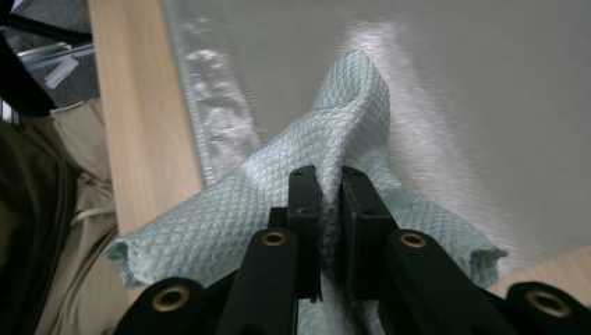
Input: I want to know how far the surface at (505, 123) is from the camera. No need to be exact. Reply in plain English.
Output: The surface at (505, 123) lies at roughly 33 cm from the camera.
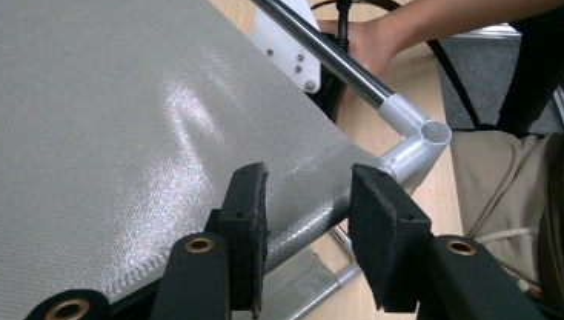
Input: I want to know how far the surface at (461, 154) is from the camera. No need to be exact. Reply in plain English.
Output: The surface at (461, 154) lies at roughly 44 cm from the camera.
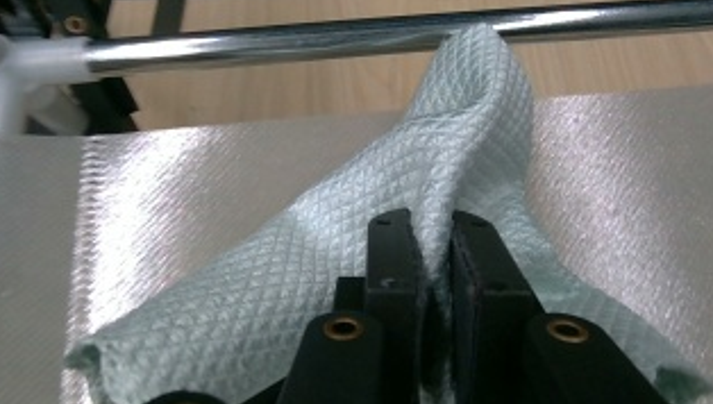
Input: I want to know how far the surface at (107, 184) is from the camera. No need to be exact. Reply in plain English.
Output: The surface at (107, 184) lies at roughly 17 cm from the camera.
